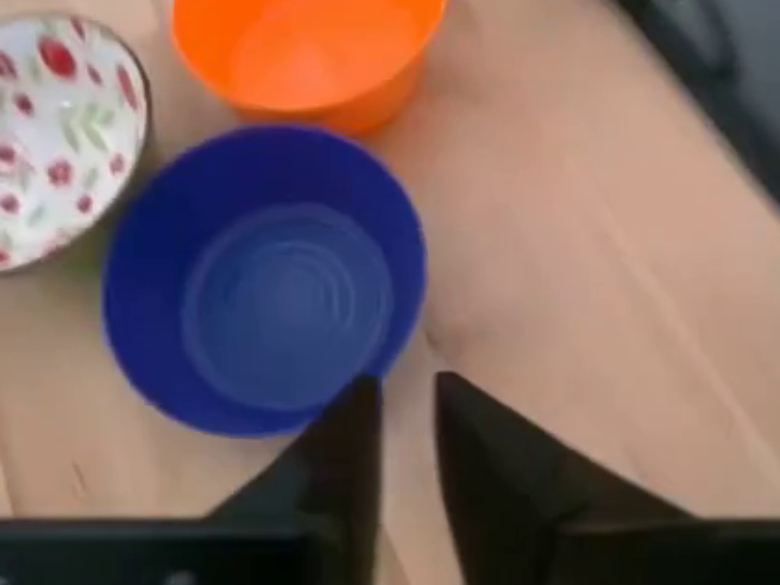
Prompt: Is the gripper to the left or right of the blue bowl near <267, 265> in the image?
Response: right

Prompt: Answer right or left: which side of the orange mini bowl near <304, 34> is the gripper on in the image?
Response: right

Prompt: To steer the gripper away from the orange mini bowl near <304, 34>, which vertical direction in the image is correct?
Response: down

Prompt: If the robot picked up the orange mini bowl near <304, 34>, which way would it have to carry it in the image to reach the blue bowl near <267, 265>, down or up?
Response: down

